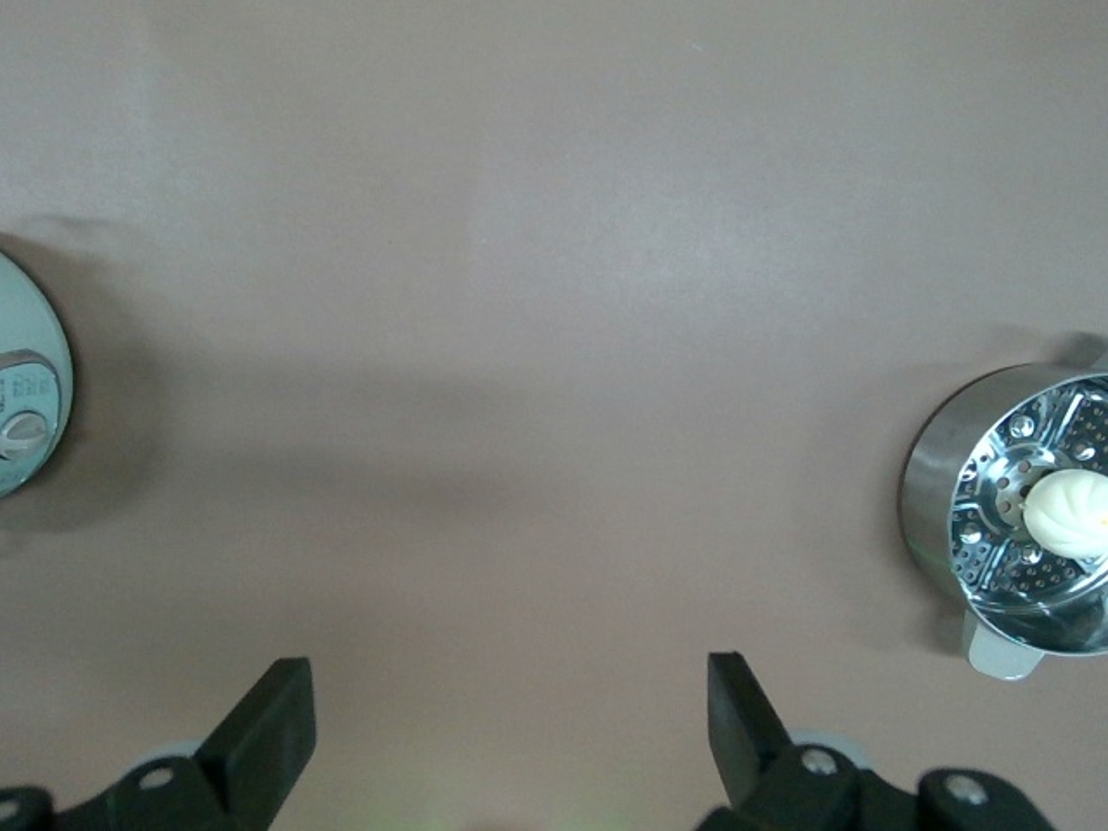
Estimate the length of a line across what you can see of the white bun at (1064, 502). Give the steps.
Actual span ≈ 7.6 cm
Edges: (1064, 470), (1064, 556)
Span in pixels = 556 − 470 = 86 px
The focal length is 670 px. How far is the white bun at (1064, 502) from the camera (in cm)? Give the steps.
Distance from the camera = focal length × actual span / span in pixels = 670 × 7.6 / 86 = 59.2 cm
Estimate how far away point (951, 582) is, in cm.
56.3
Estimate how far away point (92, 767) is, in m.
0.659
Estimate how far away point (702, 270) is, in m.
0.577
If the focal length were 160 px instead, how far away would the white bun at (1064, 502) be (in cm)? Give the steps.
Distance from the camera = focal length × actual span / span in pixels = 160 × 7.6 / 86 = 14.1 cm
